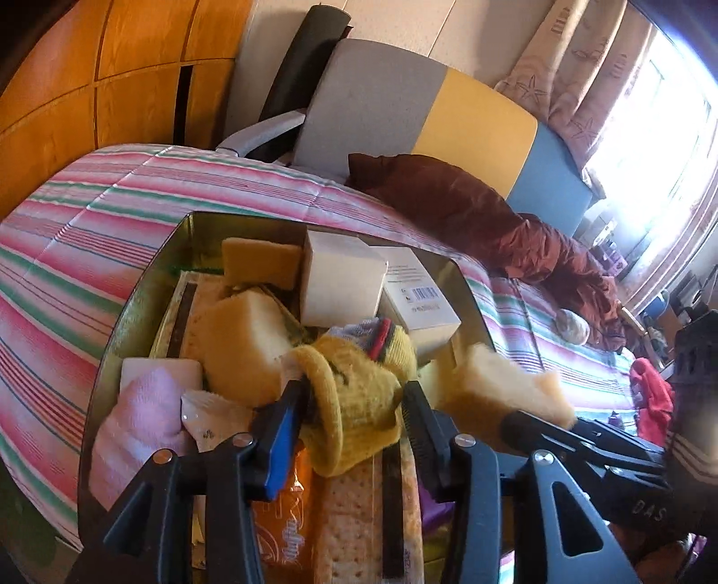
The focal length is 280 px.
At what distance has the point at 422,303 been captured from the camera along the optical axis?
20.1 cm

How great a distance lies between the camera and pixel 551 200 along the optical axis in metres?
0.757

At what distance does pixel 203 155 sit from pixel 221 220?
282 millimetres

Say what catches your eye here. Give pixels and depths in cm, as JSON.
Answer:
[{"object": "sponge", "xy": [503, 387], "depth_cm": 12.2}, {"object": "yellow knitted sock", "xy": [355, 404], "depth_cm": 10.0}, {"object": "pink cloth", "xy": [139, 413], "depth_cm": 9.1}, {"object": "metal tin", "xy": [180, 234], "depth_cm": 19.3}]

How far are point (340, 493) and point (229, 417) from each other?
0.215 feet

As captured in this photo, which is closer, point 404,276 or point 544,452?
point 544,452

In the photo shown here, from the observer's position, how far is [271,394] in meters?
0.130

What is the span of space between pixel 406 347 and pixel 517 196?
3.125 feet

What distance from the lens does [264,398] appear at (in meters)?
0.130

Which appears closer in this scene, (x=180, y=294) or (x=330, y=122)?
(x=180, y=294)

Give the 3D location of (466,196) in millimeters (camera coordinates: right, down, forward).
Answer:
(166, -172, 354)

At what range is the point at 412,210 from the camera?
15.31 inches

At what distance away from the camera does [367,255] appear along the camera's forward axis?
16.8cm

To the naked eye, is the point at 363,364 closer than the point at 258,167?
Yes

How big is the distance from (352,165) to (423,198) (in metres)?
0.277

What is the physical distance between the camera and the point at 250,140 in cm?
50.0

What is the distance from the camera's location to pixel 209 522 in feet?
0.138

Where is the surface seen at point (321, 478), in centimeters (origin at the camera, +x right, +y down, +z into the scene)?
(-1.5, 7.7, 11.3)
